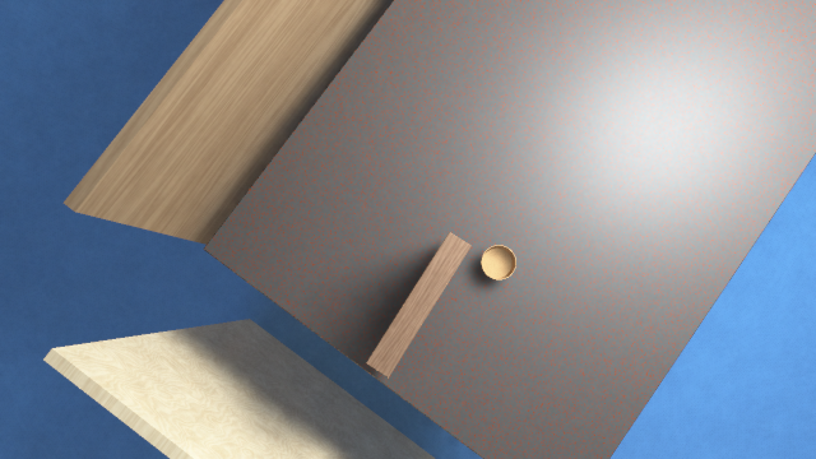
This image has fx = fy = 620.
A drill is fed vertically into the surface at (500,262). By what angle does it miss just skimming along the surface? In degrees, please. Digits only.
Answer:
90
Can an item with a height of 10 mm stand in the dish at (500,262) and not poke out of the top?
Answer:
yes
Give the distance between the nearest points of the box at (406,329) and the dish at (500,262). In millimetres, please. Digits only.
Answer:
35
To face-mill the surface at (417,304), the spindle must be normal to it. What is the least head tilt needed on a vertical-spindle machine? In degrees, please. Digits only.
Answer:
0
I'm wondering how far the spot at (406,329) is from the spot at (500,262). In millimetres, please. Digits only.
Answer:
268
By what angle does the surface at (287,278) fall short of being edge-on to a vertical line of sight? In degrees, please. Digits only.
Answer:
90
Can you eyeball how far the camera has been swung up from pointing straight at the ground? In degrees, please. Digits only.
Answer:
6
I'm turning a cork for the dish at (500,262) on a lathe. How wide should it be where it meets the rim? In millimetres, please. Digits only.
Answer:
61
